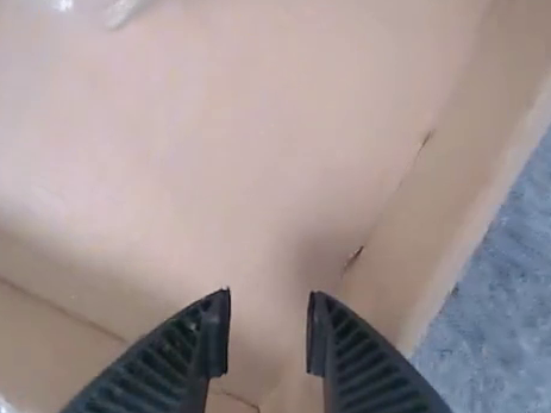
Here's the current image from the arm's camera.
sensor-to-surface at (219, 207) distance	165 mm
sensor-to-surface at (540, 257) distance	167 mm
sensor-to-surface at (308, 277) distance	170 mm
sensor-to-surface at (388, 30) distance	161 mm
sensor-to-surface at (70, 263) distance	158 mm
